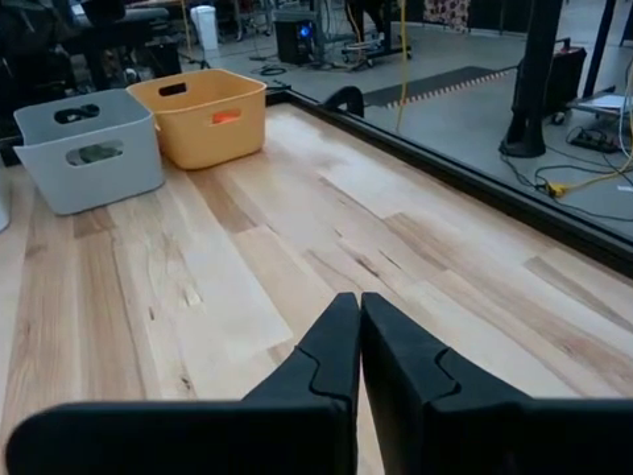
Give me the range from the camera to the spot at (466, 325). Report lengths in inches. Roughly 10.8 in.
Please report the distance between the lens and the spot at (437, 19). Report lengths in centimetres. I'd say 654.5 cm.
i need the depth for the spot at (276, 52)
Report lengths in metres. That's 5.762 m.
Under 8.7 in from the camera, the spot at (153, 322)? No.
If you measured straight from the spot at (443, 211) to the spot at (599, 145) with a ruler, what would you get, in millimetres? Around 2771 mm.
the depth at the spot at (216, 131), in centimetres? Maybe 51.1 cm.
